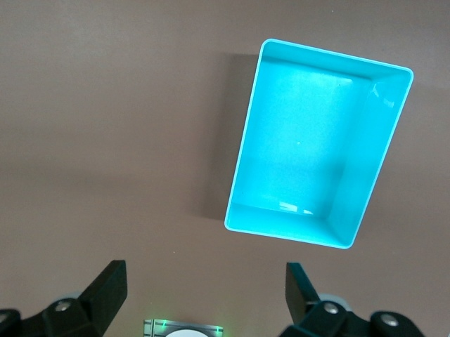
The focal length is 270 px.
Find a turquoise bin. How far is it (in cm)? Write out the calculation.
Position in the image: (325, 108)
Edge pixels: (243, 132), (382, 161)
Size in pixels = √((382 - 243)² + (161 - 132)²) = 142 px
Real size ≈ 25.1 cm
Depth = focal length · real size / size in pixels = 270 · 25.1 / 142 = 47.7 cm
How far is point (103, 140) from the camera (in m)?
0.545
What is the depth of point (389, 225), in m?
0.601
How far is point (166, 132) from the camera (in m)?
0.541
